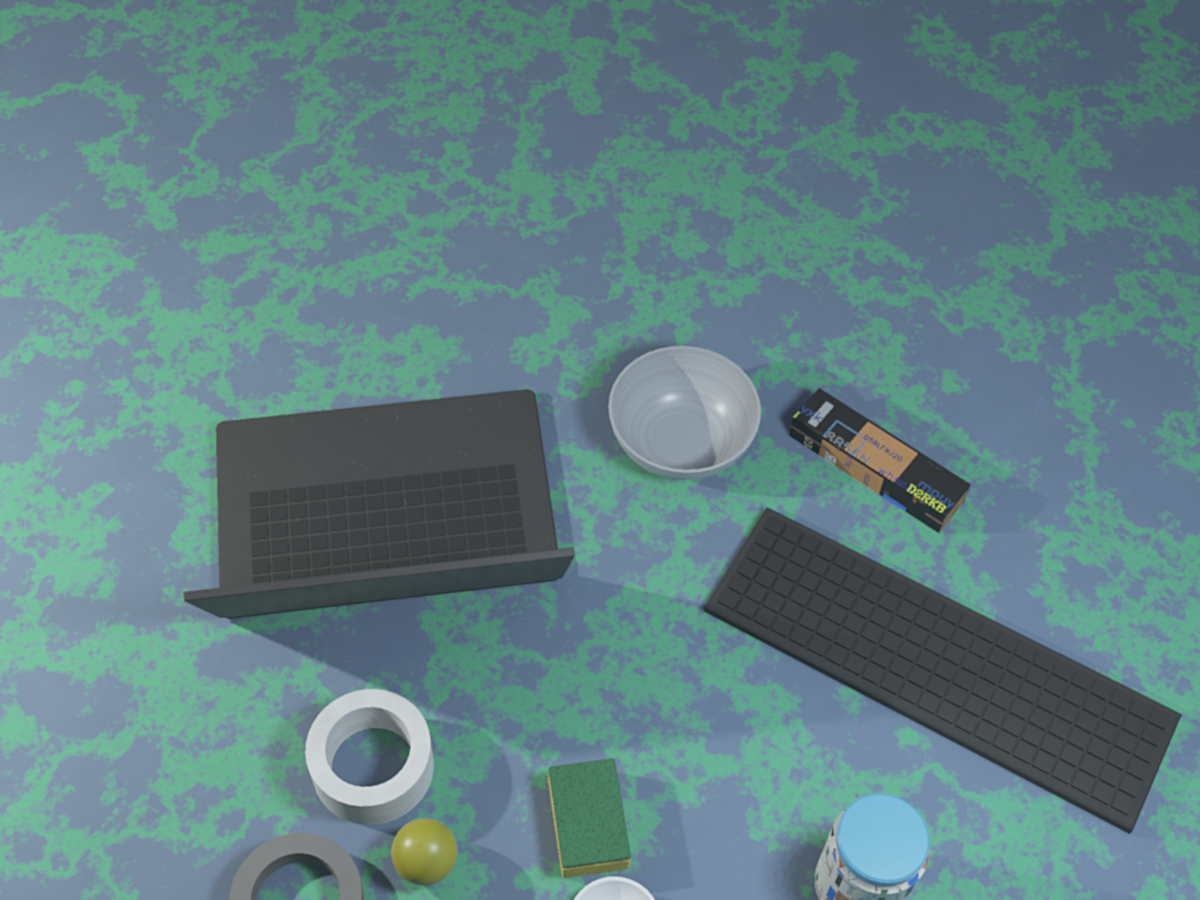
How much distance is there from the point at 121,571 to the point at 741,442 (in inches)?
24.52

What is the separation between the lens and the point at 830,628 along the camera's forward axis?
157.5 centimetres

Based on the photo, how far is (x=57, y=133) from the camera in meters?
1.914

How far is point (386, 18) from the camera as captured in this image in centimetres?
202.5

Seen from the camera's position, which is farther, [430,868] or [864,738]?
[864,738]

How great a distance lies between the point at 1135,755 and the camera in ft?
4.966

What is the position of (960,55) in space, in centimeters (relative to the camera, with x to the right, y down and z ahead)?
(43.7, -47.8, 201.2)

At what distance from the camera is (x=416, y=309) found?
178.9 cm

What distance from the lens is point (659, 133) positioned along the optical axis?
1933mm

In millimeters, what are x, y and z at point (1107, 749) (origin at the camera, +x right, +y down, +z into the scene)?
(463, 273, 1516)

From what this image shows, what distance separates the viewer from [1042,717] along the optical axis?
1.531 metres

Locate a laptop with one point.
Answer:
(381,505)

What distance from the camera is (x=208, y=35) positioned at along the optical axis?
2003 mm

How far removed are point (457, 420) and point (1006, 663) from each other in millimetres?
593

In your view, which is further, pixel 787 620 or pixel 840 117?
pixel 840 117

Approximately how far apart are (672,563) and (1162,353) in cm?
59.2

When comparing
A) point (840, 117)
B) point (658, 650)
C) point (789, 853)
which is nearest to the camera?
point (789, 853)

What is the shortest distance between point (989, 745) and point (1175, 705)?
0.191 metres

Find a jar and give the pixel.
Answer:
[873, 851]
